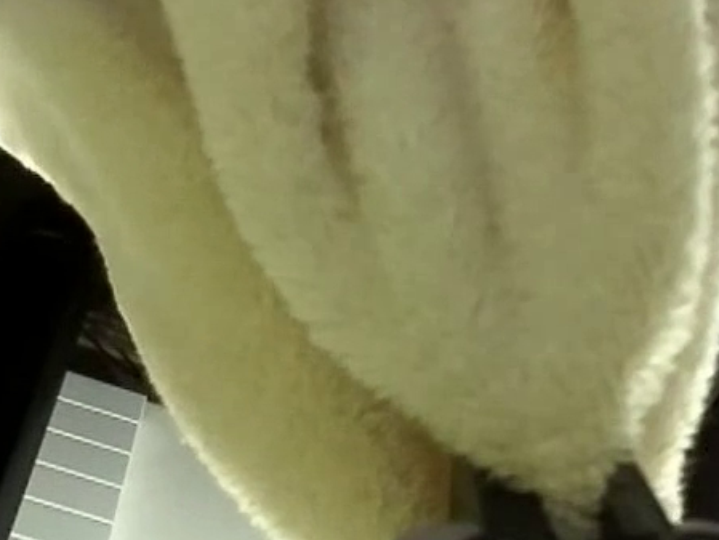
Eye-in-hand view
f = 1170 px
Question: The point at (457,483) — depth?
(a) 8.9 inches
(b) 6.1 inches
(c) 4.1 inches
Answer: b

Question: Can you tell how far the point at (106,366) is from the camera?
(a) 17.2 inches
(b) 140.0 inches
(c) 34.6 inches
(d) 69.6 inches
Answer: d

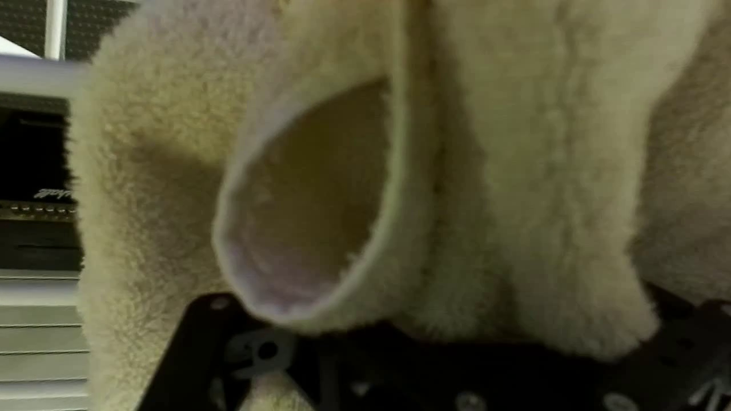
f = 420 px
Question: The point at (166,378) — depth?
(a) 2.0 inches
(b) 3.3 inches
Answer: b

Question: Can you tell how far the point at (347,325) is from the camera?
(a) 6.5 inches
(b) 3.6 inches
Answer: b

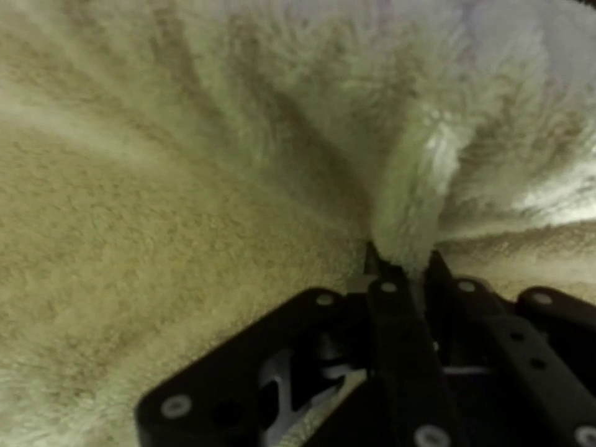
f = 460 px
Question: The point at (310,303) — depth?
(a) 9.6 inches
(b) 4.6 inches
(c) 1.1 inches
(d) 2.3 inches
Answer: b

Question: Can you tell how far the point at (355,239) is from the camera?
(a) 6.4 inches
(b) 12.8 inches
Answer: a

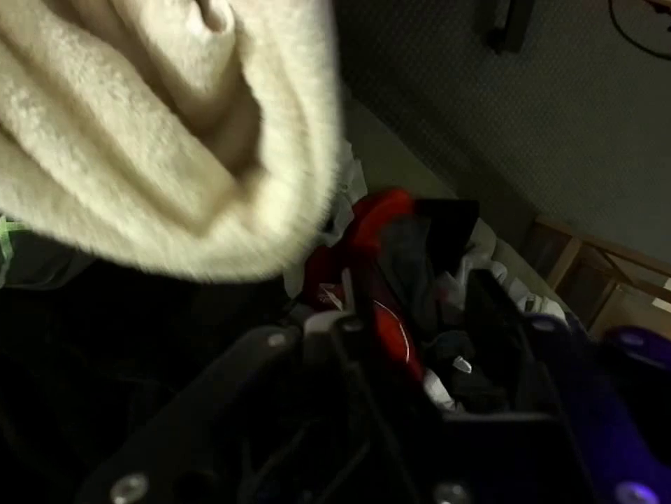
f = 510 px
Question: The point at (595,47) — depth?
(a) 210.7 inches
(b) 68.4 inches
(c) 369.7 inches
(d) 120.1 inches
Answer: b

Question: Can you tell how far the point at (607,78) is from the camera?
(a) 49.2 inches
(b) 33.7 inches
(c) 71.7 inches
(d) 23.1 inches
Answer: c

